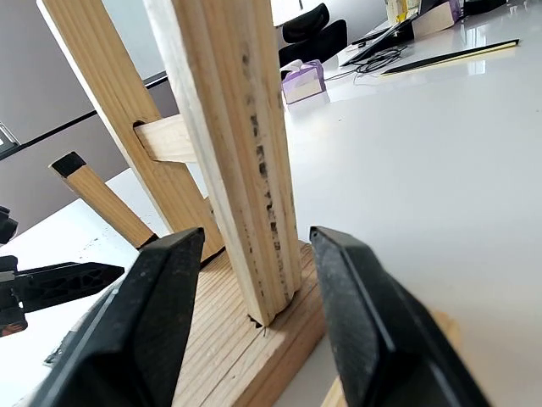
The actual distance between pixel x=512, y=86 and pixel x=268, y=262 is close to 38.2 centimetres.
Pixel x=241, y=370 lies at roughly 13.4 centimetres from the camera.
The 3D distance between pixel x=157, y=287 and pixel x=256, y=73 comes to 7.3 centimetres.
